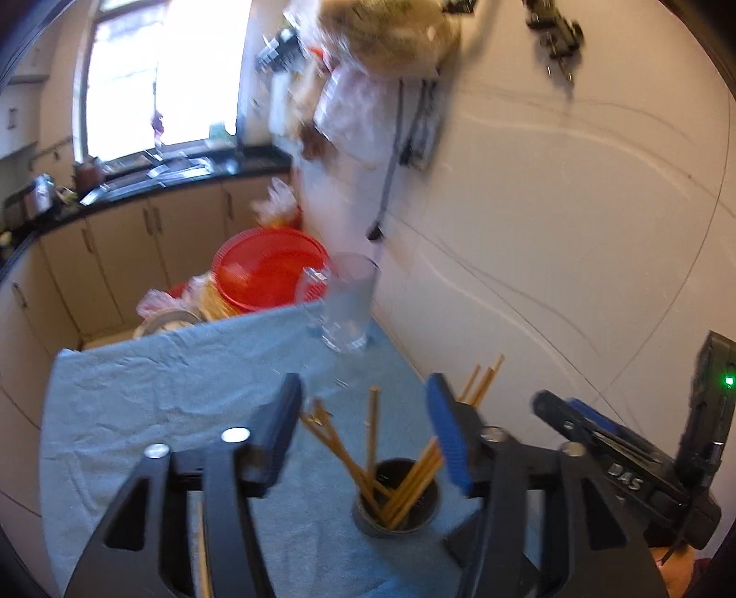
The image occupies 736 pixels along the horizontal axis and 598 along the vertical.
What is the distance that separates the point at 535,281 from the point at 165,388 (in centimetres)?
58.3

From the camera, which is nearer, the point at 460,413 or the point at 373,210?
the point at 460,413

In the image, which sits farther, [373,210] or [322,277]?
[373,210]

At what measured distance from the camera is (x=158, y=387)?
0.350m

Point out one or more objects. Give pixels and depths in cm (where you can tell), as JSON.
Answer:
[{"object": "blue cloth", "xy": [161, 405], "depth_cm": 32.9}, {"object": "red basin", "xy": [272, 267], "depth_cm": 88.7}, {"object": "dark round cup", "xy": [421, 506], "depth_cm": 24.4}, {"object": "clear glass mug", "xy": [350, 299]}]

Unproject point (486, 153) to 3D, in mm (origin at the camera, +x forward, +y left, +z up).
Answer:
(363, -188, 237)

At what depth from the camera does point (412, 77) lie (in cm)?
36.7

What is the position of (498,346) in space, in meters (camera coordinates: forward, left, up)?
(0.434, -0.224, -0.066)

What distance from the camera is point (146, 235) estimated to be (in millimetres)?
1020

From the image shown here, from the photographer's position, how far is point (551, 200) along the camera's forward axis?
0.295m

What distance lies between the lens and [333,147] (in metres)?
0.799

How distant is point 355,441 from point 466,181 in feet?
1.436

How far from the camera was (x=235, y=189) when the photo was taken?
3.751 ft

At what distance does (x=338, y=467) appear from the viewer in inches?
12.78

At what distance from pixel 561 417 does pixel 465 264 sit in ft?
1.196

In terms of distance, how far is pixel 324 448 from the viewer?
34.2 centimetres

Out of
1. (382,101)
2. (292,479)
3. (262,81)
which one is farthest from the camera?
(262,81)

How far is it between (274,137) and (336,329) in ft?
4.857
